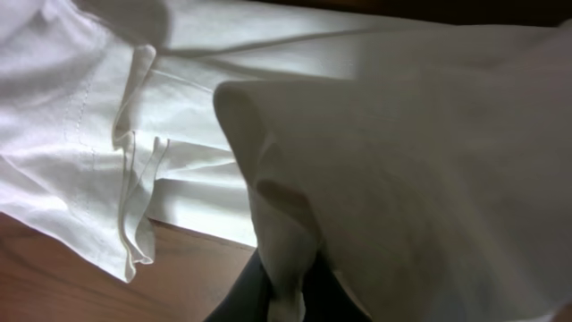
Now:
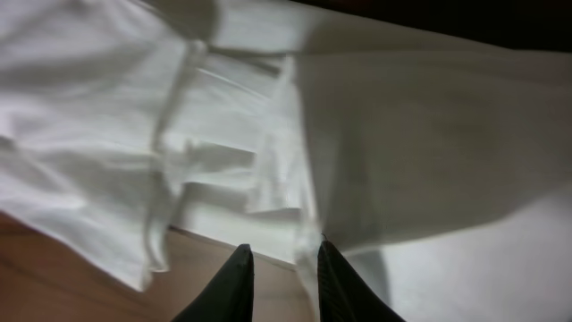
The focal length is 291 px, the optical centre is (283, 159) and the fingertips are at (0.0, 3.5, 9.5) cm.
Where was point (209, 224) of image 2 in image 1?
[187, 216]
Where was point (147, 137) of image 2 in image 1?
[108, 138]
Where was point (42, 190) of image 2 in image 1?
[33, 193]
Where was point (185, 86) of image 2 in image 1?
[140, 87]
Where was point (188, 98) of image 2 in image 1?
[144, 98]
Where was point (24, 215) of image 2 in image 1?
[23, 216]
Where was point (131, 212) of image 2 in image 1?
[106, 209]
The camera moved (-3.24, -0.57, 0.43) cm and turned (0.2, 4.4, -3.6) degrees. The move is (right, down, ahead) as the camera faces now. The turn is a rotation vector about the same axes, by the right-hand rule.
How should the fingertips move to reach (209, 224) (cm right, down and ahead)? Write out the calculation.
Match in image 1: (187, 216)
Lens distortion: small
Without the rotation = (187, 216) rotated by (-0.2, -4.4, 3.6) degrees = (158, 212)
Shift in x = 158 - 209 = -51 px
Pixels from centre = 158 - 283 = -125 px
Depth = (focal length × move right - pixels from centre × move ahead) / shift = (291 × (-3.24) - (-125) × 0.43) / (-51) = (-942.84 - (-53.75)) / (-51) = -889.09 / (-51) = 17.4 cm
Right of the camera = (x - centre x) × depth / focal length = (209 - 283) × 17.4 / 291 = -4.4 cm
Down from the camera = (y - centre y) × depth / focal length = (224 - 159) × 17.4 / 291 = 3.9 cm
From the fingertips = (right, down, depth) - fingertips = (-4.4, 3.9, 17.4) - (0.0, 3.5, 9.5) = (-4.4, 0.4, 7.9) cm
Between the fingers? no
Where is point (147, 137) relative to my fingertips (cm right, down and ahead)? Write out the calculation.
Match in image 1: (108, 138)
Lens distortion: small
Without the rotation = (108, 138) rotated by (-0.2, -4.4, 3.6) degrees = (78, 126)
Shift in x = 78 - 147 = -69 px
Pixels from centre = 78 - 283 = -205 px
Depth = (focal length × move right - pixels from centre × move ahead) / shift = (291 × (-3.24) - (-205) × 0.43) / (-69) = (-942.84 - (-88.15)) / (-69) = -854.69 / (-69) = 12.4 cm
Right of the camera = (x - centre x) × depth / focal length = (147 - 283) × 12.4 / 291 = -5.8 cm
Down from the camera = (y - centre y) × depth / focal length = (137 - 159) × 12.4 / 291 = -0.9 cm
From the fingertips = (right, down, depth) - fingertips = (-5.8, -0.9, 12.4) - (0.0, 3.5, 9.5) = (-5.8, -4.4, 2.9) cm
Between the fingers? no
